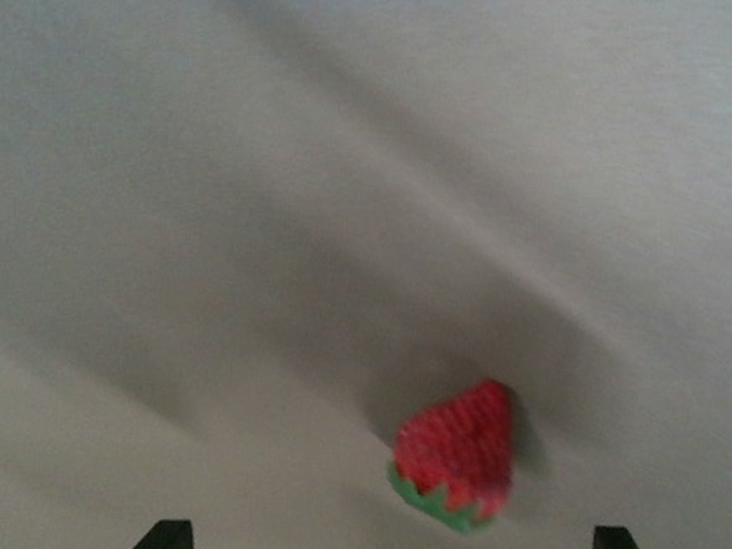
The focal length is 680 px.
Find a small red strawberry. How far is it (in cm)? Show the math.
Pixel: (453, 453)
Endpoints: (449, 401), (449, 525)
Size in the image = 525 - 401 = 124 px
True size ≈ 3.0 cm
Distance from the camera = focal length * true size / size in the image = 680 * 3.0 / 124 = 16.5 cm
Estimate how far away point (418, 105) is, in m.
0.156
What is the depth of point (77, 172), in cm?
17.5
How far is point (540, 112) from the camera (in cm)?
15.2
